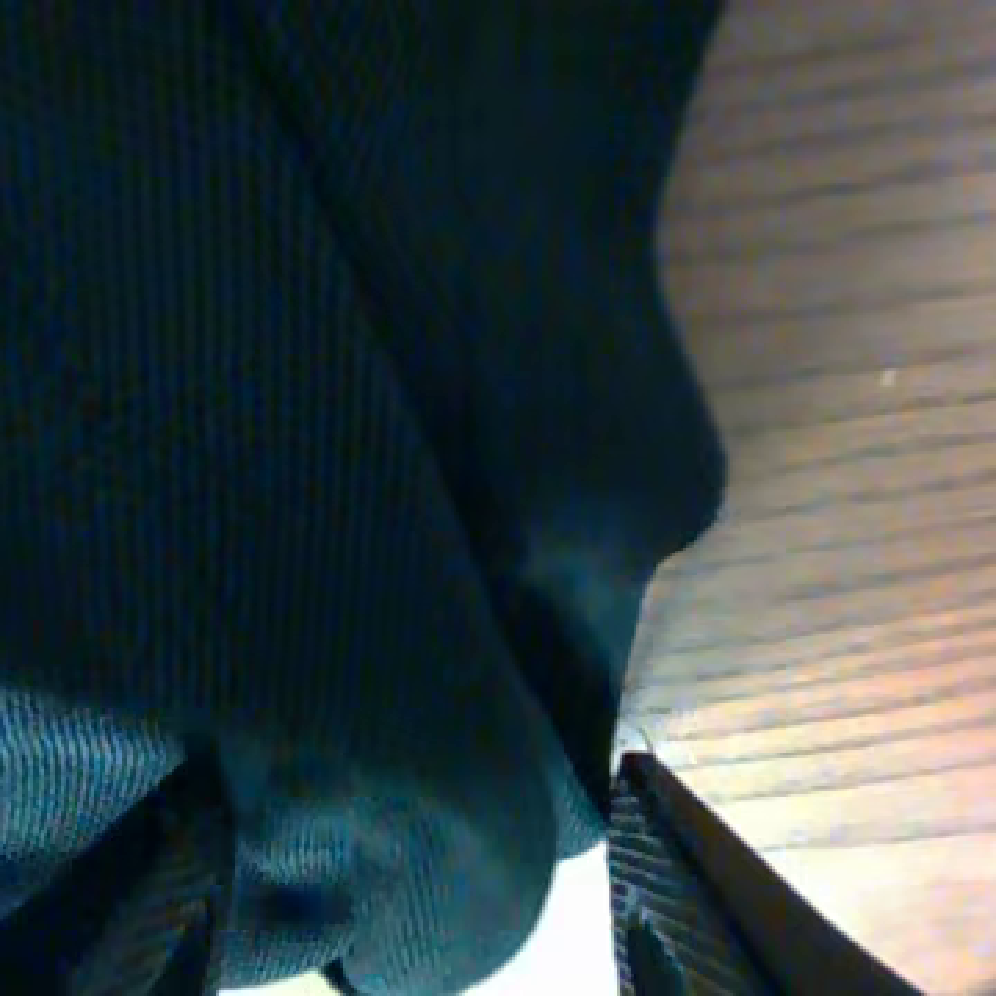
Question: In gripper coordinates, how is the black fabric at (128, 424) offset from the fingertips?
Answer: 2.3 cm to the left, 4.7 cm up, 0.6 cm back.

